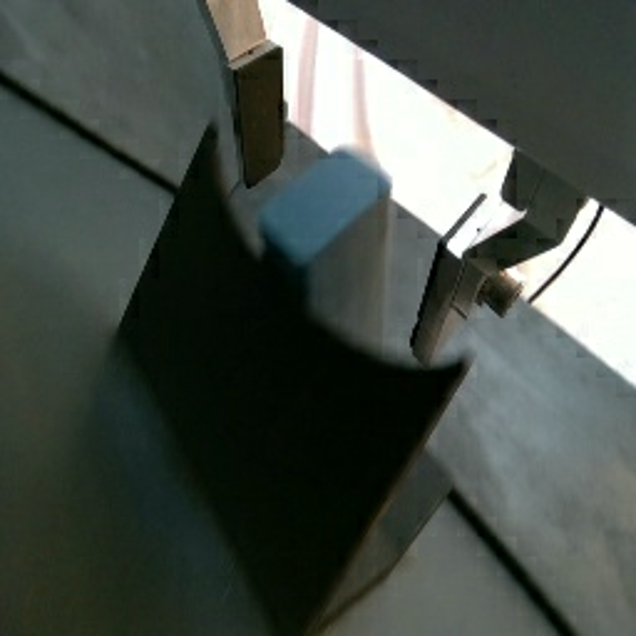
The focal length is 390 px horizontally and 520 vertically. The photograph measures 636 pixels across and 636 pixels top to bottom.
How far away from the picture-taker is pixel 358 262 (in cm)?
13.2

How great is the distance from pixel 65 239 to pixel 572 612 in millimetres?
345

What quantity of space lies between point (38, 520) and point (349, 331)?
102 millimetres

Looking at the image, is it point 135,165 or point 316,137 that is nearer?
point 135,165

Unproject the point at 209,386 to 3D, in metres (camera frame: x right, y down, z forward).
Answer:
(-0.034, 0.017, 0.133)

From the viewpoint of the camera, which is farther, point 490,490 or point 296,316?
point 490,490

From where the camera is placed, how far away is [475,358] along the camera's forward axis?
1.193ft

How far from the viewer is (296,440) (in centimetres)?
11.2

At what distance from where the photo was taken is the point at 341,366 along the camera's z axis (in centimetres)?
10.8

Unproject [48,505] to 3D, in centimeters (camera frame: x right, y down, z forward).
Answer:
(-6.1, 3.2, 9.0)

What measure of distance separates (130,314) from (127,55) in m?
0.32

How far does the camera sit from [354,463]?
102 mm

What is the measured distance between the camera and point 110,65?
373 mm

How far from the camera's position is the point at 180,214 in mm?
154

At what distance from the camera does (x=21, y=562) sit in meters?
0.08

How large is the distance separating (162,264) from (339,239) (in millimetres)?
77

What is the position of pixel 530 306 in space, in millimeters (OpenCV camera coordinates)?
(231, -11, 405)

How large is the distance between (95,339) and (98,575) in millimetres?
81

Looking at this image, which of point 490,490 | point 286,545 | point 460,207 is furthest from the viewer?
point 460,207

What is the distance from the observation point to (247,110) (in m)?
0.14

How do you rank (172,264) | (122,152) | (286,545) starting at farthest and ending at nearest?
1. (122,152)
2. (172,264)
3. (286,545)
